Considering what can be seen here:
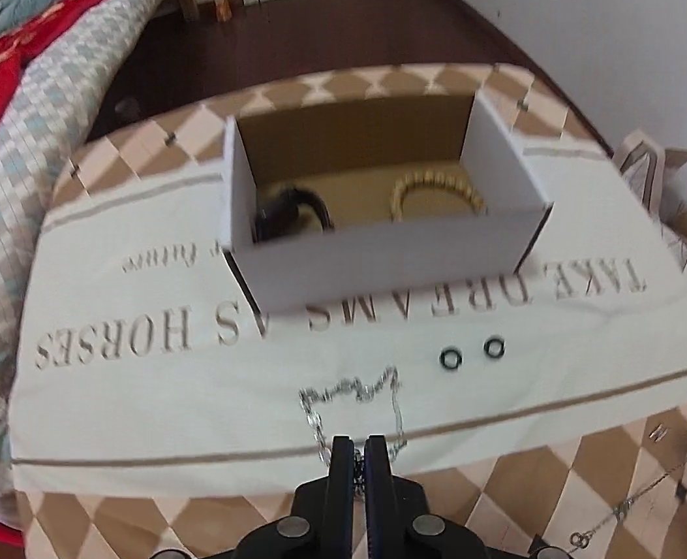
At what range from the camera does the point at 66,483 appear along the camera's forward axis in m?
0.20

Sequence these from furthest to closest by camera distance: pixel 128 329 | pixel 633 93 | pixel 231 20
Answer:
pixel 231 20 → pixel 633 93 → pixel 128 329

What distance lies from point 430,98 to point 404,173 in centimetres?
6.8

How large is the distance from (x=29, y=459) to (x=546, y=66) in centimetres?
152.2

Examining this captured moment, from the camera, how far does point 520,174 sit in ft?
0.74

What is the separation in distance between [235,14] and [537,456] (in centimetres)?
214.0

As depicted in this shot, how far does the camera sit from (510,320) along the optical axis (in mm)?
245

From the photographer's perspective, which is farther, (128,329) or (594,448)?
(128,329)

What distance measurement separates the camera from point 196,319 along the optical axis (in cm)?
25.5

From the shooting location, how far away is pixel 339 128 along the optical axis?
28.2 cm

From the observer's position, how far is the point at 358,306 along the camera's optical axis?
10.00 inches

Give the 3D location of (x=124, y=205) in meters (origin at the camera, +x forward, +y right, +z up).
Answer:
(0.319, -0.195, 0.073)

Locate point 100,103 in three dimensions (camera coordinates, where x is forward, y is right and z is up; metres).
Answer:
(0.565, -0.423, 0.328)

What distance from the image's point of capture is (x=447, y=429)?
21.1 centimetres

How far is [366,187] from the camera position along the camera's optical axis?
0.31 meters

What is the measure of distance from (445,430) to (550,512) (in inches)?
3.27

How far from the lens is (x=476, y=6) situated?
54.39 inches

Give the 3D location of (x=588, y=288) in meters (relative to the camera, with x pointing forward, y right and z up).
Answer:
(0.255, 0.179, 0.000)

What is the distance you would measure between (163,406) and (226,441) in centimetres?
4.9

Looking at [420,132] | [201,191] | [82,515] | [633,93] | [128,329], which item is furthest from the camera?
[633,93]

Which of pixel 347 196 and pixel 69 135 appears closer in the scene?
pixel 347 196

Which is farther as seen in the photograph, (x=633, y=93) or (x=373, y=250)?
(x=633, y=93)

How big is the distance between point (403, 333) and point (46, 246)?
0.33 m
